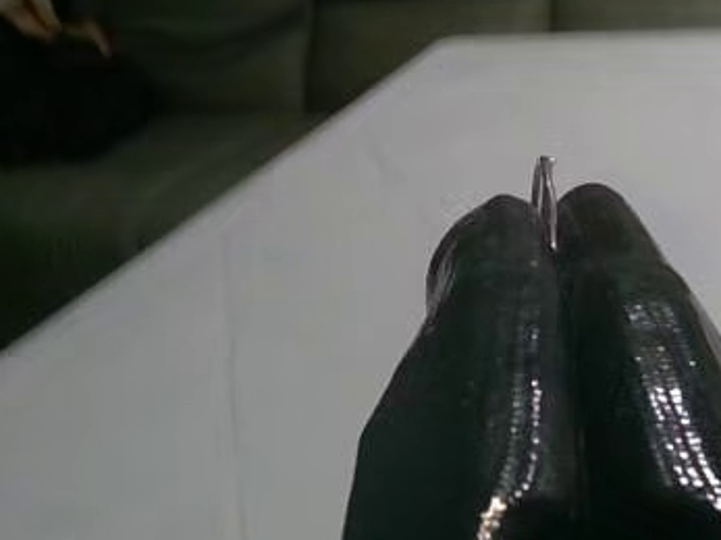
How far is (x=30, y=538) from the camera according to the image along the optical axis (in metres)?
0.31

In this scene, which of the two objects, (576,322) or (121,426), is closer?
(576,322)

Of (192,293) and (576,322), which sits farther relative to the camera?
(192,293)

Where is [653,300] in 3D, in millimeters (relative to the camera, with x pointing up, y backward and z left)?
(-3, -67, -24)

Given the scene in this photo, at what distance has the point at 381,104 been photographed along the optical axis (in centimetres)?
73.3

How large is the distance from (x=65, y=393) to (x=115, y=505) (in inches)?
3.44

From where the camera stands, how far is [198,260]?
0.48 meters

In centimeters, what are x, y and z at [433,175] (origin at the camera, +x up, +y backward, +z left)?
(5.9, -52.1, -4.5)

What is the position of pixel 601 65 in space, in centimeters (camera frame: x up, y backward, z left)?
(18.9, -74.7, -22.2)

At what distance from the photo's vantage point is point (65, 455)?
1.153ft

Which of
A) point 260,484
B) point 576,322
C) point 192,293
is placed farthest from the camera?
point 192,293

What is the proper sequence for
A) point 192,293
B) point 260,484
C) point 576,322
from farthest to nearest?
point 192,293 → point 260,484 → point 576,322

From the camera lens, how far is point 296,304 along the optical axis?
1.368 feet

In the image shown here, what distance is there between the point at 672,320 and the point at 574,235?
0.02m

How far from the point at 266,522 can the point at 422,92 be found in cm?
52.3

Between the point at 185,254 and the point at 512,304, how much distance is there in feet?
1.43

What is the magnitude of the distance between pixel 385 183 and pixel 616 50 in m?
0.37

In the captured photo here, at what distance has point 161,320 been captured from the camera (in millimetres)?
430

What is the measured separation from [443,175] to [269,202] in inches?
4.32

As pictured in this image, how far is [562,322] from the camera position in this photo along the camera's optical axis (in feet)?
0.23

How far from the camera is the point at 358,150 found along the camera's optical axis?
59.9 cm

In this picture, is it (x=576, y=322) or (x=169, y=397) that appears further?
(x=169, y=397)

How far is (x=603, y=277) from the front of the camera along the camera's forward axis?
7.1 cm
